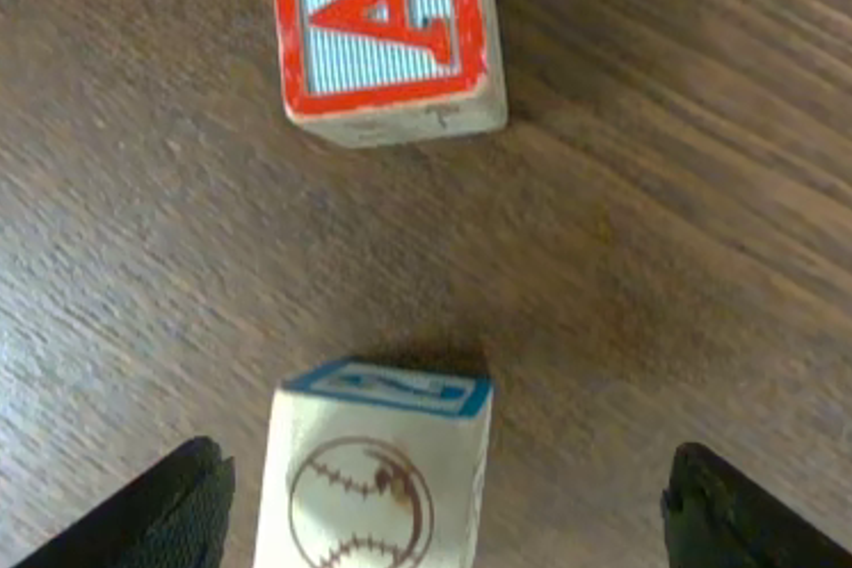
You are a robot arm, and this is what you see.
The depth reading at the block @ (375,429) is 10.4 cm.
